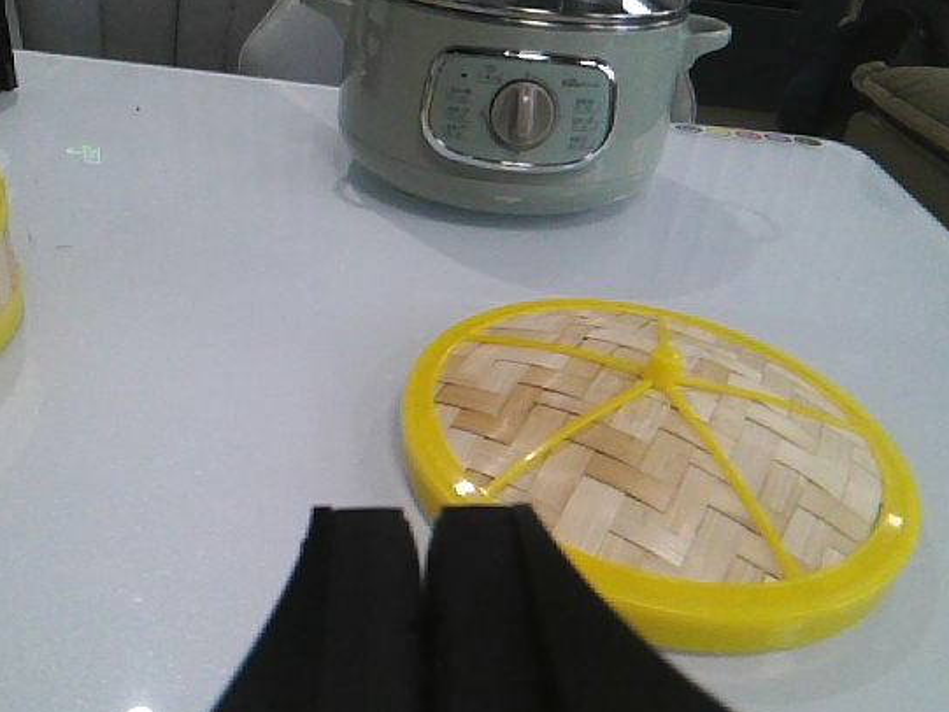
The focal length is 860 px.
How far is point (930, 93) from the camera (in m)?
1.355
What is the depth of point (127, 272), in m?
0.499
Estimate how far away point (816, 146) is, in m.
0.820
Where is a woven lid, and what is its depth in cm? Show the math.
Position in the image: (658, 465)
Edges: (439, 336), (882, 592)
Apparent size = √((882 − 439)² + (592 − 336)²) = 512 px
True size ≈ 21.5 cm
Distance from the camera = focal length × true size ÷ apparent size = 860 × 21.5 ÷ 512 = 36.1 cm
